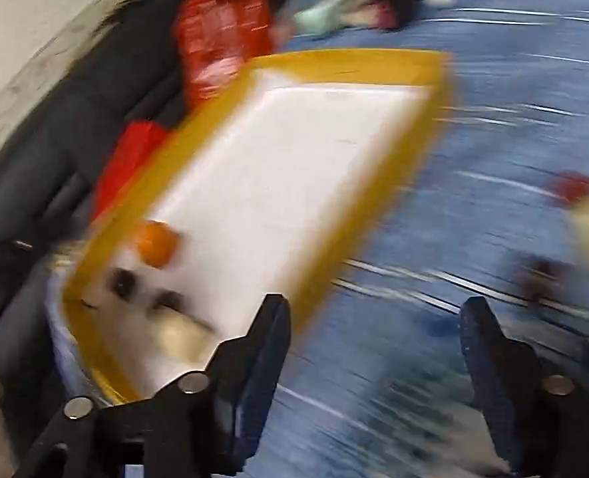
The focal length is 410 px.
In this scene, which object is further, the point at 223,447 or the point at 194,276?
the point at 194,276

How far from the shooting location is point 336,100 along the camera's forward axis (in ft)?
1.166

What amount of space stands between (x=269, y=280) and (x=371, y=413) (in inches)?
4.51

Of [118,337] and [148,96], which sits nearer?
[118,337]

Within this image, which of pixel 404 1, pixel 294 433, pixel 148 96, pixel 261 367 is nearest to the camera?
pixel 261 367

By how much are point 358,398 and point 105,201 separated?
0.920 metres

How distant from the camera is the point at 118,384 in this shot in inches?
9.47

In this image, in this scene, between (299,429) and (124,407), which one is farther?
(299,429)

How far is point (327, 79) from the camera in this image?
0.368 metres

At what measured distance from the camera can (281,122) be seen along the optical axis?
1.232ft

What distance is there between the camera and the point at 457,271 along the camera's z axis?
202 mm

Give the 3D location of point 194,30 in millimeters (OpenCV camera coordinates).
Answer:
(-272, -507, 906)

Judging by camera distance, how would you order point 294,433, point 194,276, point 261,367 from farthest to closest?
point 194,276, point 294,433, point 261,367

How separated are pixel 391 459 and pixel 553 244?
13.5 cm

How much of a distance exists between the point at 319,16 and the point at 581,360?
434 mm

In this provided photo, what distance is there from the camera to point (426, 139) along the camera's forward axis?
255mm

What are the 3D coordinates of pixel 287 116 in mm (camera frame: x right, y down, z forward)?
(-9, -117, 378)

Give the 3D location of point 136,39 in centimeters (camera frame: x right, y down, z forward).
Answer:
(-52.9, -60.3, 111.5)

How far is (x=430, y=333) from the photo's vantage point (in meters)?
0.191

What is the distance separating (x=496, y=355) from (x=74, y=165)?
47.28 inches

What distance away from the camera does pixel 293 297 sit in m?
0.205

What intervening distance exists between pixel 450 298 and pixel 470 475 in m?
0.090

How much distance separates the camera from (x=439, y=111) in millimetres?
258
